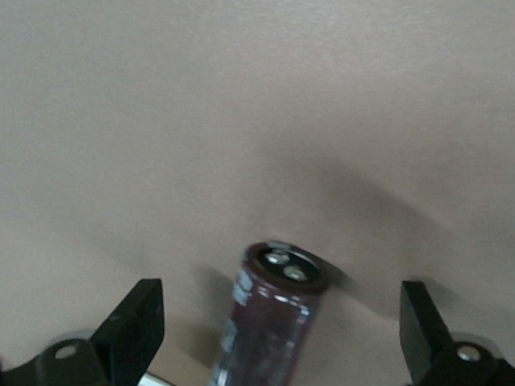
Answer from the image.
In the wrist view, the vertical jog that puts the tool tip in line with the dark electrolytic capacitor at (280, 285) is 0.8 inches up.
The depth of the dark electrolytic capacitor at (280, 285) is 5.5 inches.
